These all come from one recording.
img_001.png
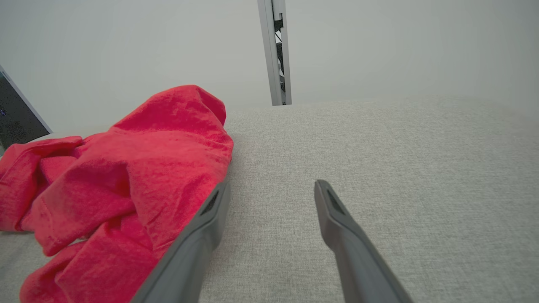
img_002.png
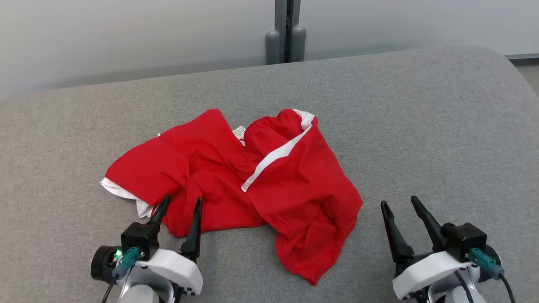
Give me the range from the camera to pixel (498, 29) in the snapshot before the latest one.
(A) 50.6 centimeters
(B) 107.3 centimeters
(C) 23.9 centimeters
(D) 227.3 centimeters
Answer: A
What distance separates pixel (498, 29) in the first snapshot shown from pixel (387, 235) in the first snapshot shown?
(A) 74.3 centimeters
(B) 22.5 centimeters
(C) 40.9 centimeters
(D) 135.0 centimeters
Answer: A
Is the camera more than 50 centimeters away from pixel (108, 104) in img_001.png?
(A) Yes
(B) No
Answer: A
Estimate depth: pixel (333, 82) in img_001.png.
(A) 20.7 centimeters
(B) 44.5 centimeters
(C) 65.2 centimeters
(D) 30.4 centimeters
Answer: C
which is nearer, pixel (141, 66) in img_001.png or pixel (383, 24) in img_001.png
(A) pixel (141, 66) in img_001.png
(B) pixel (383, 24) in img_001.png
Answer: B
